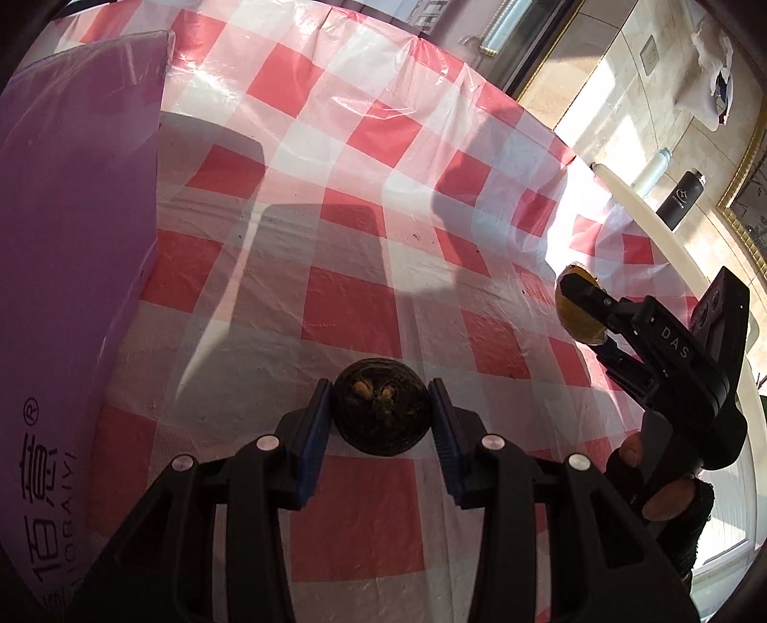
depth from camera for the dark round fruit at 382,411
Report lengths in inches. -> 4.0 in
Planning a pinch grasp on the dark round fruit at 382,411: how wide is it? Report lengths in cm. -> 3.6 cm
